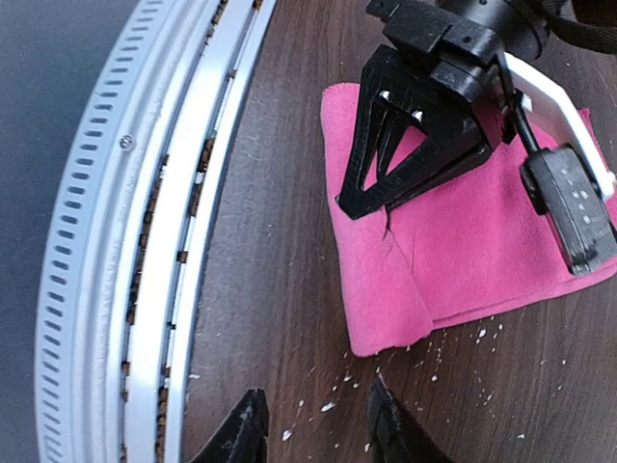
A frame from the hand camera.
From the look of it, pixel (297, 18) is 22 cm from the camera.
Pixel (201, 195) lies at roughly 20 cm from the camera.
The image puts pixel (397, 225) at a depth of 18 cm.
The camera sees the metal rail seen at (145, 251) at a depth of 20 cm.
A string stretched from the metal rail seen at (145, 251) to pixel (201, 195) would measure 5 cm.
